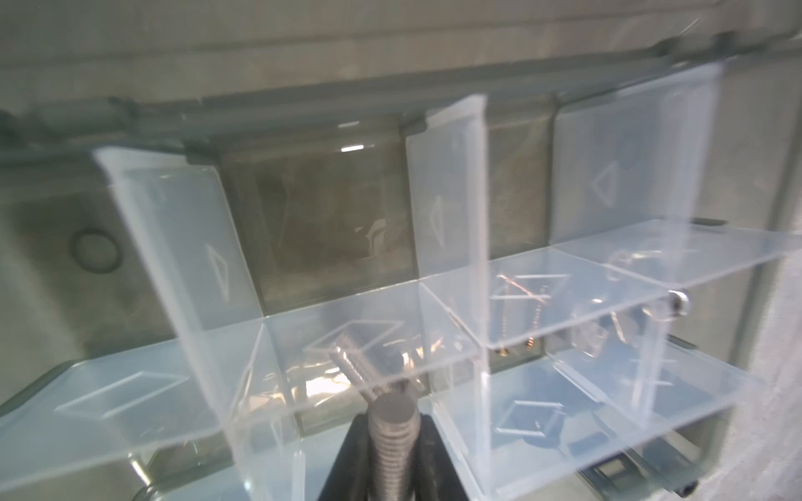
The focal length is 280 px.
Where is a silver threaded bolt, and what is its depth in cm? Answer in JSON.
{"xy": [394, 416], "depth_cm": 7.9}
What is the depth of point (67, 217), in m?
0.10
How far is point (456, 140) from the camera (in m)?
0.07
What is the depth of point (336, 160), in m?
0.11
